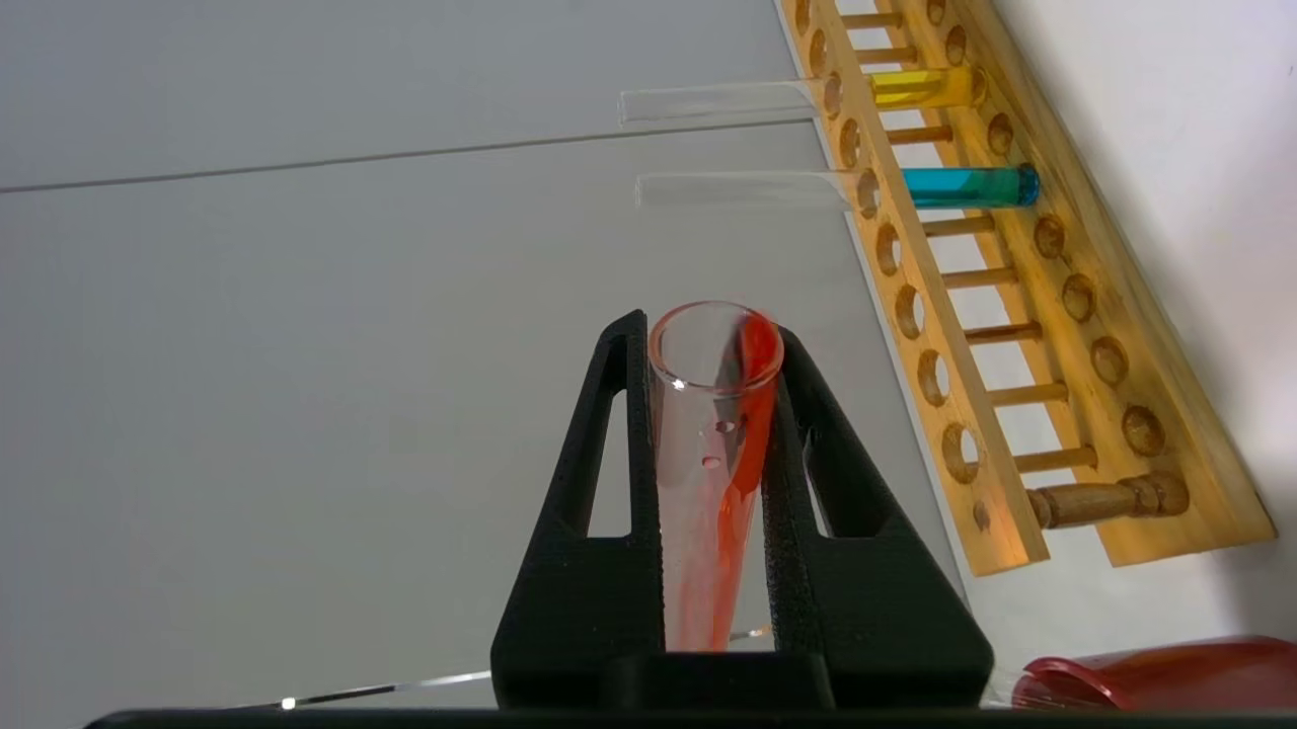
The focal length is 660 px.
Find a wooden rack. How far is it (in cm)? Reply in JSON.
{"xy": [1163, 492], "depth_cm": 22.8}
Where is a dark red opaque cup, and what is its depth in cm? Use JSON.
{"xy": [1231, 671], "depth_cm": 17.8}
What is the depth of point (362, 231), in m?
0.510
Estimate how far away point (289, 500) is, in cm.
43.2
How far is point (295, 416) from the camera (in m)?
0.454
